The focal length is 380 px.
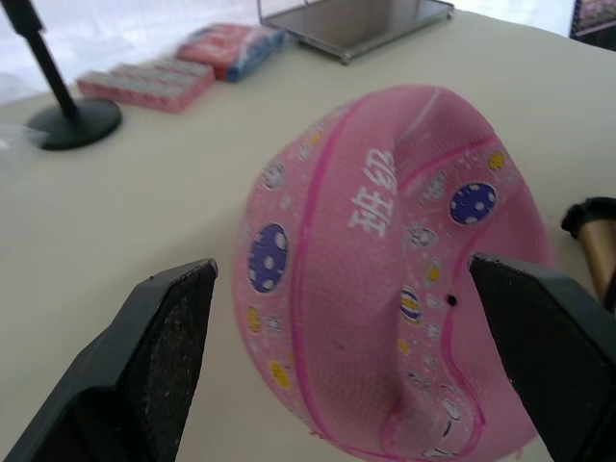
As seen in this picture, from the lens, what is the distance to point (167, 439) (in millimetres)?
68

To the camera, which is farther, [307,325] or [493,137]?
[493,137]

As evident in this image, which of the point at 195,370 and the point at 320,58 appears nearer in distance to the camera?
the point at 195,370

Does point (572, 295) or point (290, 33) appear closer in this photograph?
point (572, 295)

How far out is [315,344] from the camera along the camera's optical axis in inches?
3.92

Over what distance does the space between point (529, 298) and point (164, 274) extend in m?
0.077

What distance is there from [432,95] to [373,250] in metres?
0.080

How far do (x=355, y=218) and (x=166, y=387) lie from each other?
2.42 inches

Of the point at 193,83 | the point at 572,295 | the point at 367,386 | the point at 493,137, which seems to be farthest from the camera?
the point at 193,83

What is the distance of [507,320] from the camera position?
86 mm

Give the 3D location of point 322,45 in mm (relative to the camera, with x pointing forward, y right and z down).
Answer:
(553, 20, -268)

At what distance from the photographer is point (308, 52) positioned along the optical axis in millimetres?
570

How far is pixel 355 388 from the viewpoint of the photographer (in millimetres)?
98

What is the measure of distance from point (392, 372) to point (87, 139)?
0.424 meters

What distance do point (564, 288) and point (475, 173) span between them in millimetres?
105

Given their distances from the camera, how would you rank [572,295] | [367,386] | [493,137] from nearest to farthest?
[572,295]
[367,386]
[493,137]

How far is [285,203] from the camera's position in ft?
0.375

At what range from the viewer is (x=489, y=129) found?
169mm

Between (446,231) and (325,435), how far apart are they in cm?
10.2

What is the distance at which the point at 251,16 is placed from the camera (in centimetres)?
66.8

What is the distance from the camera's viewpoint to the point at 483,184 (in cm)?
17.0

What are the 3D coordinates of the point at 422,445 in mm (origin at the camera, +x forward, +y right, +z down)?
(103, 31, 59)

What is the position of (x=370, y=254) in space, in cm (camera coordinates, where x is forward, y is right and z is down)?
(9.9, 1.6, 0.6)
